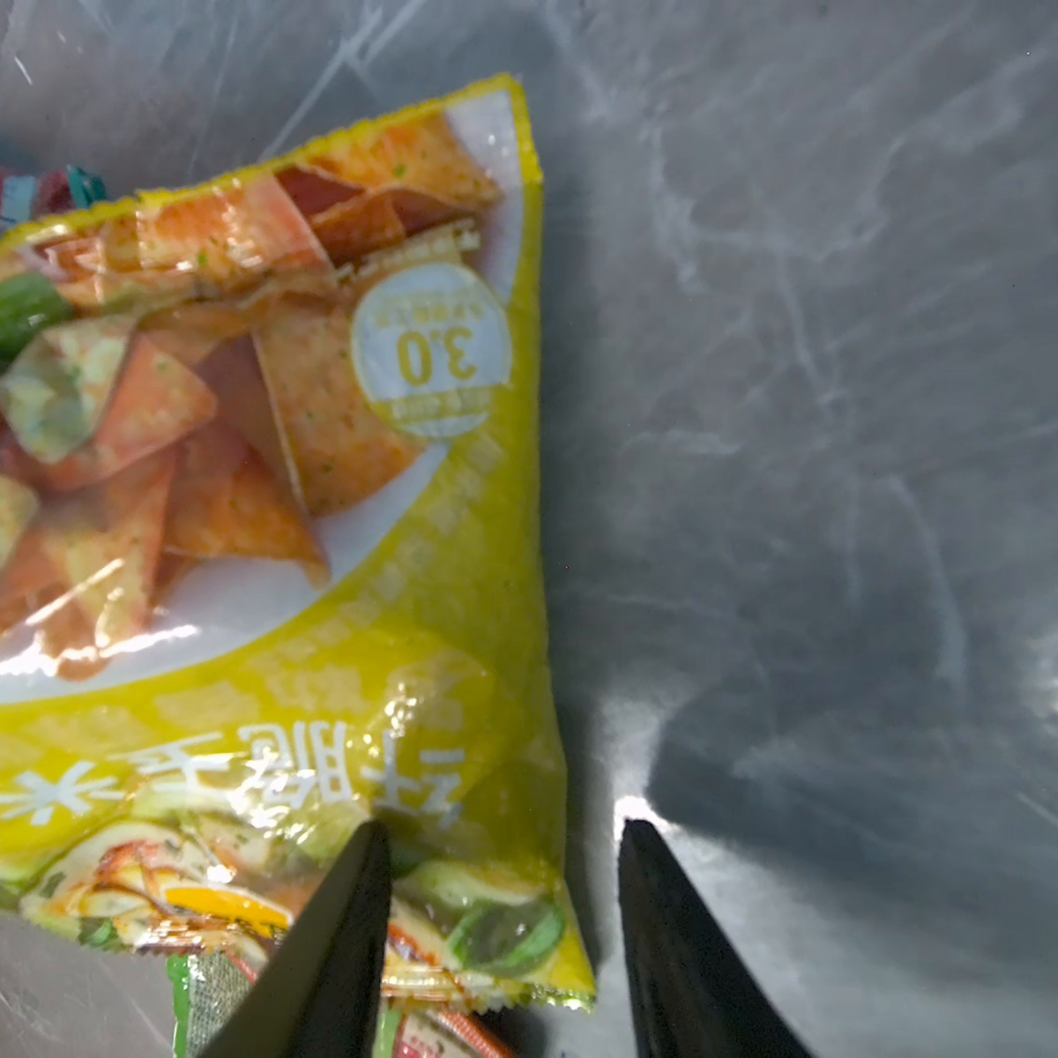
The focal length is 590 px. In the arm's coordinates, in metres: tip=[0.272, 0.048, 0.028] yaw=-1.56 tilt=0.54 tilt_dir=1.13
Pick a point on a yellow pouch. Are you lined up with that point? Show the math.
Yellow pouch: pixel (144, 472)
Where the gripper would land: (508, 855)
Offset right in the picture ≈ -0.041 m
Offset up in the picture ≈ 0.058 m
Picture right, in the arm's axes = (cos(yaw), sin(yaw)) = (cos(-1.56), sin(-1.56)) = (0.011, -1.000)
Picture up, in the arm's axes = (-sin(yaw), cos(yaw)) = (1.000, 0.011)
Move = offset right * picture right + offset up * picture up = -0.041 * (0.011, -1.000) + 0.058 * (1.000, 0.011) = (0.058, 0.042) m
Target = tip + move = (0.272, 0.048) + (0.058, 0.042) = (0.330, 0.090) m
Length of the move = sqrt(0.058^2 + 0.042^2) = 0.072 m
Lined up (within 0.02 m)? 0.072 >= 0.02, so no
